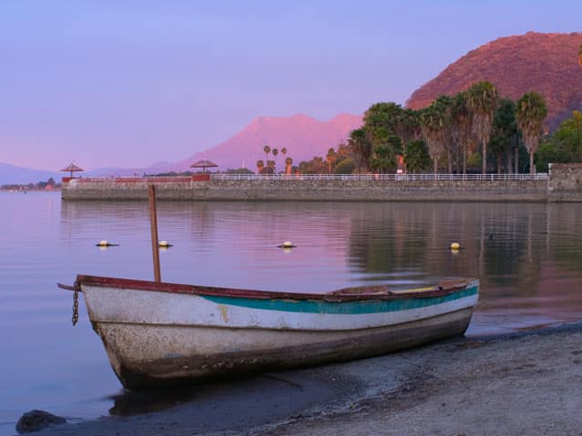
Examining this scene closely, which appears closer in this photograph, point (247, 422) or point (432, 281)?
point (247, 422)

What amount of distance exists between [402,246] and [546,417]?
28152mm

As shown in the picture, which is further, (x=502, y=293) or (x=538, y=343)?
(x=502, y=293)

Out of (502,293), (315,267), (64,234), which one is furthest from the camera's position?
(64,234)

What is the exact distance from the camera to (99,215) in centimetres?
7302

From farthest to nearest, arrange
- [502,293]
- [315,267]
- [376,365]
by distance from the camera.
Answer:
[315,267]
[502,293]
[376,365]

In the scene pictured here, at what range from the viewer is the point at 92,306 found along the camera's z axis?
37.0 ft

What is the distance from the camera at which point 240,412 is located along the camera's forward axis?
10693 millimetres

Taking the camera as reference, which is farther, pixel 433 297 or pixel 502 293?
pixel 502 293

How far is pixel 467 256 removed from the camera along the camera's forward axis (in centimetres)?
3196

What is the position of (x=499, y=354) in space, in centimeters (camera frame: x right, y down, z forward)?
(307, 201, 1303)

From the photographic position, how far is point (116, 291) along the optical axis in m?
11.2

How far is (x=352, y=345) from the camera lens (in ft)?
43.3

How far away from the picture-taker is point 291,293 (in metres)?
12.2

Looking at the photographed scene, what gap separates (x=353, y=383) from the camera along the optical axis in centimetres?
1193

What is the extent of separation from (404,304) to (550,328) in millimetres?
3765

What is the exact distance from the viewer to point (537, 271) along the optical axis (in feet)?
87.6

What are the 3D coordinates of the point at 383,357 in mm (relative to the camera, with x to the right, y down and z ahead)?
(1420, 2137, 13630)

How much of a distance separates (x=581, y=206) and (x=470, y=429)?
237 feet

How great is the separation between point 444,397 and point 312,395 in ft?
6.97

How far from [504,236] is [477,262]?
12.1 meters

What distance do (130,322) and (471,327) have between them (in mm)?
7665

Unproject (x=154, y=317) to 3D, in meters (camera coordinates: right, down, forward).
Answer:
(-1.72, 1.25, 11.42)
